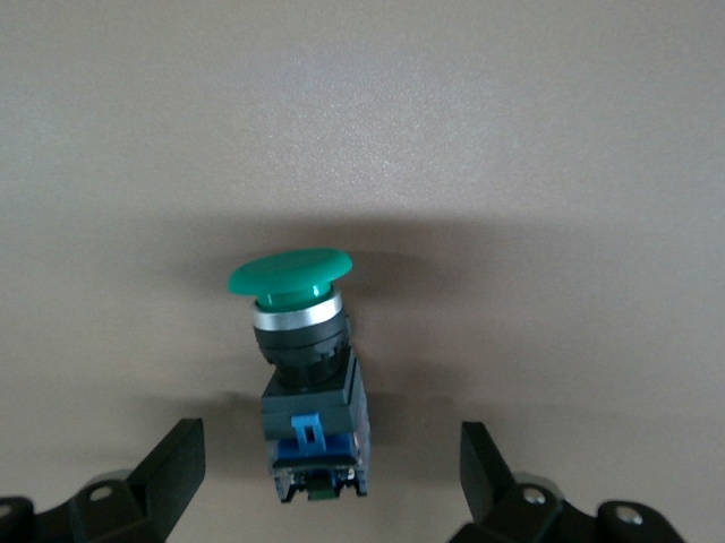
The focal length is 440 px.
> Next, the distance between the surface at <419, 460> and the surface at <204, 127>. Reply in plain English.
distance from the surface at <419, 460> to the surface at <204, 127> is roughly 15.0 centimeters
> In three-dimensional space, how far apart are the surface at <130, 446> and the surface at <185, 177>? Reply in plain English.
Taking depth into account, the surface at <130, 446> and the surface at <185, 177> are 11.3 centimeters apart.
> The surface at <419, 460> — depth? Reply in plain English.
In camera coordinates, the surface at <419, 460> has a depth of 17.3 centimeters.
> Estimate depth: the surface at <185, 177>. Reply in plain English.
The distance from the camera to the surface at <185, 177> is 16.0 centimeters.
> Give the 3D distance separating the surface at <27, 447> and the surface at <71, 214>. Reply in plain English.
The estimated distance from the surface at <71, 214> to the surface at <27, 447> is 10.1 centimeters.
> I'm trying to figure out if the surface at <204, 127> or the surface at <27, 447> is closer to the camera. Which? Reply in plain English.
For the surface at <204, 127> versus the surface at <27, 447>, closer to the camera is the surface at <204, 127>.
